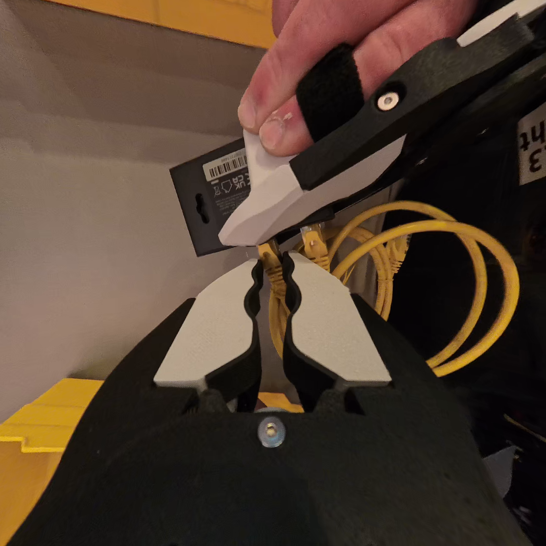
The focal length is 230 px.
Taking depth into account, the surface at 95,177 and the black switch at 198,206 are 18.0 centimeters apart.
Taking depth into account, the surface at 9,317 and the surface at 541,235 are 41.1 centimeters apart.
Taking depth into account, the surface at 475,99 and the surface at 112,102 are 29.5 centimeters apart.
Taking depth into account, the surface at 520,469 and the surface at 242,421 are 169.8 centimeters apart.
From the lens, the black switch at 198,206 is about 13.2 centimeters away.
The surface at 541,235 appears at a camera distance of 10.1 centimeters.
